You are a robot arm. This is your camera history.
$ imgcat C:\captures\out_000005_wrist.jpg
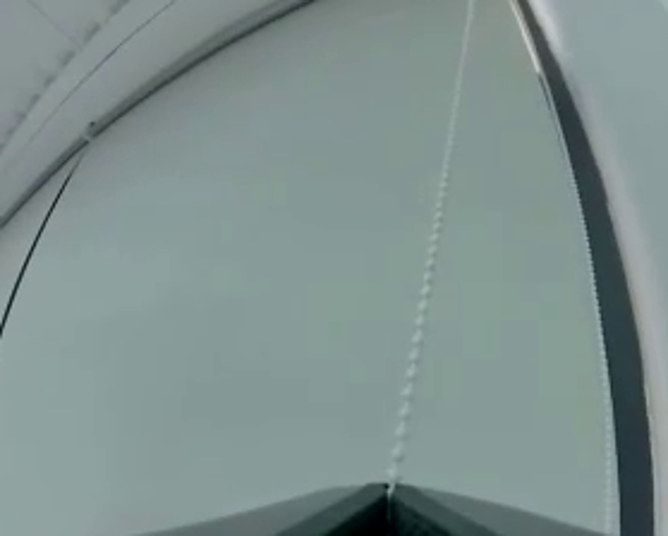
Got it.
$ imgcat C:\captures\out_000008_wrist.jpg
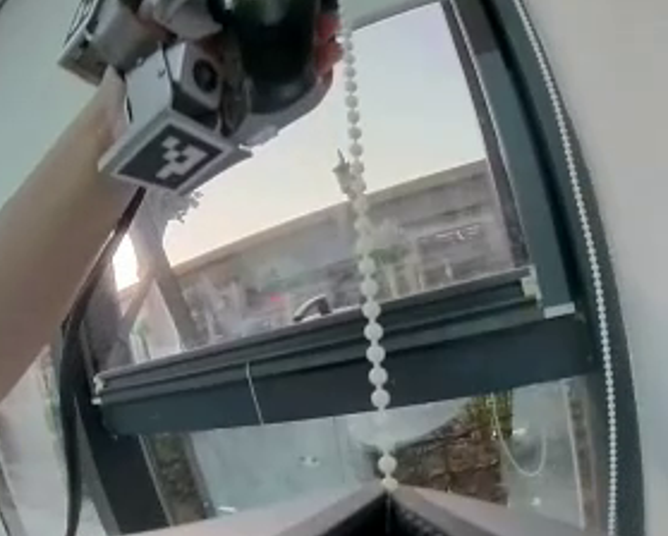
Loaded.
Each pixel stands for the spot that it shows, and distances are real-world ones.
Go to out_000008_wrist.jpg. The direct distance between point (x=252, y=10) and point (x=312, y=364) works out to 15.1 inches.
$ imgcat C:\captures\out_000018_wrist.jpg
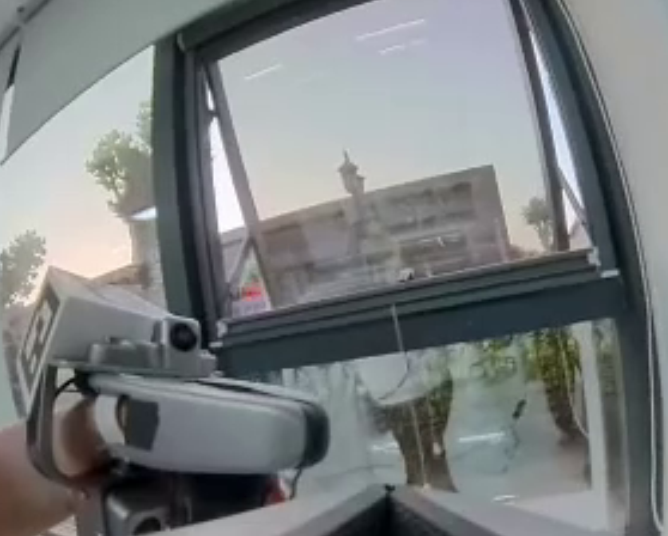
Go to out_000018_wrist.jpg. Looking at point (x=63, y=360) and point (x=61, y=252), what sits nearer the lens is point (x=63, y=360).
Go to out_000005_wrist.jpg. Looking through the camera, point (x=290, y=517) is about 3.1 inches away.
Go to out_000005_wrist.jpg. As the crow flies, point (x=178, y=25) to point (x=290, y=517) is 59.4 inches.
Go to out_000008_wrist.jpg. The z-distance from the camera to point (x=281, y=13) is 7.4 inches.
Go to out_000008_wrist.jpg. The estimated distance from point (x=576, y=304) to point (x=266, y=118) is 13.4 inches.
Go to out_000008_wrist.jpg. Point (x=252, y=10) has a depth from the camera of 7.5 inches.
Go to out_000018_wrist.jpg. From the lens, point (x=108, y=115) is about 34.9 inches away.
